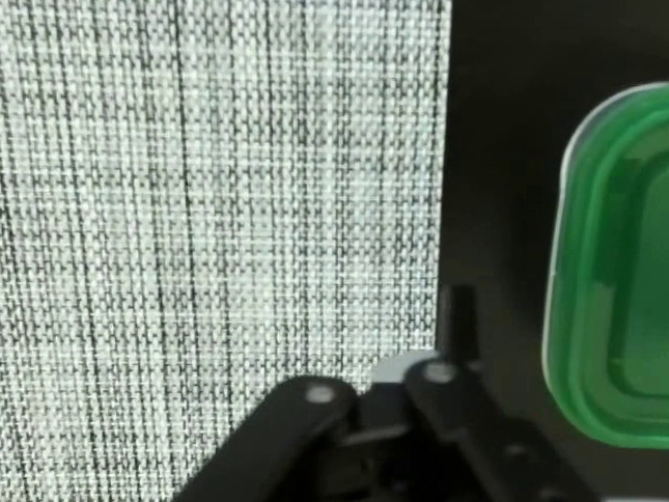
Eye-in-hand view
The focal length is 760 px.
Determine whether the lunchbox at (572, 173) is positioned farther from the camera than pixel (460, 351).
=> yes
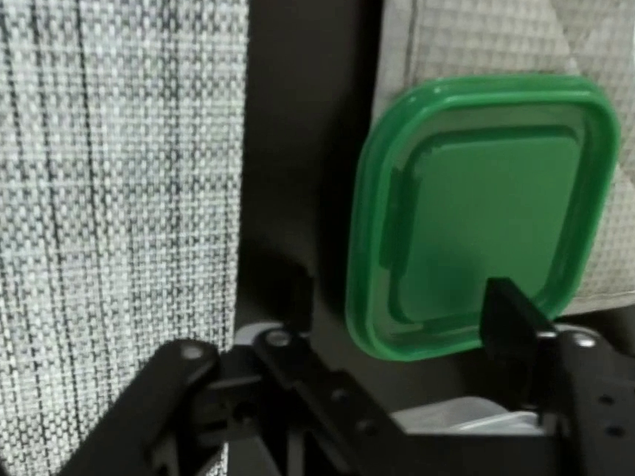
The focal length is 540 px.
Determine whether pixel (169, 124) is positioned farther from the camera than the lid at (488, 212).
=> no
